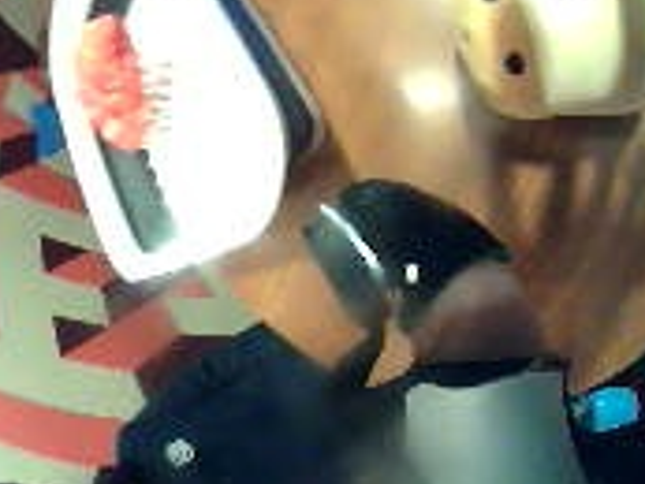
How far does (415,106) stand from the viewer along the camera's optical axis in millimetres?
182

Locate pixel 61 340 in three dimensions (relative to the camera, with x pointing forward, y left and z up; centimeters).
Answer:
(95.4, 108.3, -53.1)

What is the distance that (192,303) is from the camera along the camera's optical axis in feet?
4.790

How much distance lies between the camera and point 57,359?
892mm

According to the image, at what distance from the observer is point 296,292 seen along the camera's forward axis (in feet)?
1.045

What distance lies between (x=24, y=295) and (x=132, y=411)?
76.0 cm

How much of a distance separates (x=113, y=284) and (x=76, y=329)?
1.059ft

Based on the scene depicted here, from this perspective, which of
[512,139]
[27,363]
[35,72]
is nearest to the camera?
[512,139]

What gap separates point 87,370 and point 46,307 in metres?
0.387

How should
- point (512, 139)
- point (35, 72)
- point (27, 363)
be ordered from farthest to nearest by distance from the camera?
point (35, 72) → point (27, 363) → point (512, 139)

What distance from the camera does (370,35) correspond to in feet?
0.556

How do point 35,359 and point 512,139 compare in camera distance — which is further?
point 35,359

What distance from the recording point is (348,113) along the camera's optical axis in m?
0.204

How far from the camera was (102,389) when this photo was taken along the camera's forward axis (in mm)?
936

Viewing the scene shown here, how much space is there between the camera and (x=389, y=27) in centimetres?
16.3

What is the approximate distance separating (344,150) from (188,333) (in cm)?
139.5

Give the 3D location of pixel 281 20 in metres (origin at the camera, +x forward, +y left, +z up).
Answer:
(0.186, 0.026, 0.177)

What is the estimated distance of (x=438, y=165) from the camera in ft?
0.633

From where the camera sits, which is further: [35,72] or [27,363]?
[35,72]

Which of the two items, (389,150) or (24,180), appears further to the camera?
(24,180)

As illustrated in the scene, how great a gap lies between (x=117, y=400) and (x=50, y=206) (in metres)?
1.229

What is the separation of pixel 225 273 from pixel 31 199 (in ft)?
5.931

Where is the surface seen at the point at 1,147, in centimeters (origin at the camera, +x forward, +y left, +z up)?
(109.4, 211.3, 47.9)
